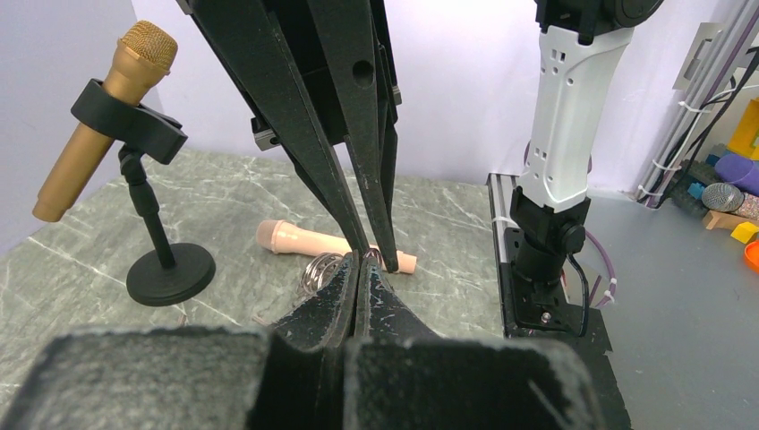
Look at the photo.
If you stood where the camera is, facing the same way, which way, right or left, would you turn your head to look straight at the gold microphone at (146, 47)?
Left

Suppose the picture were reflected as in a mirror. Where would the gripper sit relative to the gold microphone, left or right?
Left

